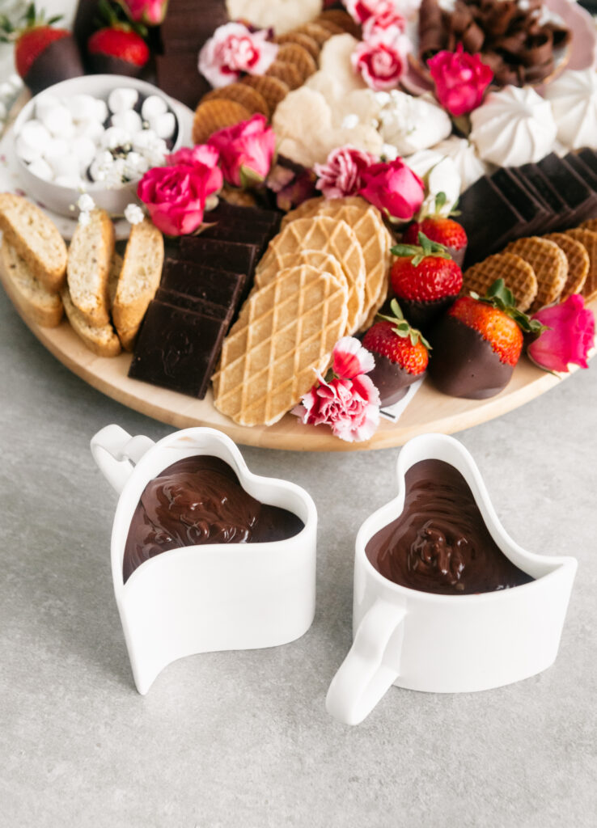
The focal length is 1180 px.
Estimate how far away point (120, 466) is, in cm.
50.7
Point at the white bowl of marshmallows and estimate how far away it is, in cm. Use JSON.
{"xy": [94, 141], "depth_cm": 66.5}
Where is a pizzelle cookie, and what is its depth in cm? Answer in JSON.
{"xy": [279, 344], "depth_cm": 57.3}
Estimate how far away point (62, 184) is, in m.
0.63
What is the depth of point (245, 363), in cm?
57.2
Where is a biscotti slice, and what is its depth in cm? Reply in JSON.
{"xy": [138, 280], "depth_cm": 58.8}
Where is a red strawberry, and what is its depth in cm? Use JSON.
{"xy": [480, 344], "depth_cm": 55.4}
